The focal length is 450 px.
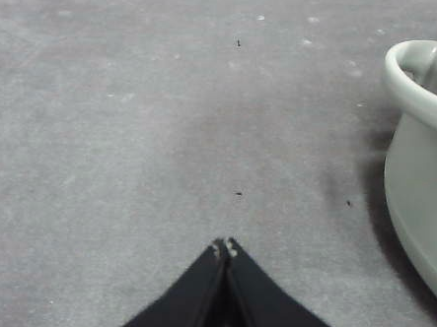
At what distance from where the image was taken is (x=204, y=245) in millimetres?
265

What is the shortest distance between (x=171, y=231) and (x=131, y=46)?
10.68 inches

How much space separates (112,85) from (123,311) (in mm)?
238

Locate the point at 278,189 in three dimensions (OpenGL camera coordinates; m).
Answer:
(0.041, -0.018, -0.306)

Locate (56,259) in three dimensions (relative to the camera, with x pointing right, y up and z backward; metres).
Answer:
(-0.091, -0.054, -0.254)

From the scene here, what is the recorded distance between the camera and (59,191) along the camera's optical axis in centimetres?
29.8

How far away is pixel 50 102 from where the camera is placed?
1.260 feet

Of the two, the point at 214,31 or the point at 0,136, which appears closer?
the point at 0,136

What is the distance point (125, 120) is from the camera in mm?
367

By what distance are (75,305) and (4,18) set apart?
417mm

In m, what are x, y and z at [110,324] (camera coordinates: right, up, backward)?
(-0.054, -0.080, -0.224)

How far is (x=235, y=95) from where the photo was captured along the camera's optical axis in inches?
15.86

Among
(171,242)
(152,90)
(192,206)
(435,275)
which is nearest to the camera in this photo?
(435,275)

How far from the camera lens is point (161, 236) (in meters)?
0.269

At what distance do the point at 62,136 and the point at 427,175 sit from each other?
25.8 centimetres

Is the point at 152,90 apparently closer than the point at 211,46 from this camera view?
Yes

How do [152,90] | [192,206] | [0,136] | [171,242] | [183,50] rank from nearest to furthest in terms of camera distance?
1. [171,242]
2. [192,206]
3. [0,136]
4. [152,90]
5. [183,50]

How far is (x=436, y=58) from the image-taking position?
0.204m

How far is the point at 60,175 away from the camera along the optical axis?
0.311 metres

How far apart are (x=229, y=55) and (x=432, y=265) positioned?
1.034 ft

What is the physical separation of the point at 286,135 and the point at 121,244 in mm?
161

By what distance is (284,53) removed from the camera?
0.476 m

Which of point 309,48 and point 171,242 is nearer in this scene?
point 171,242
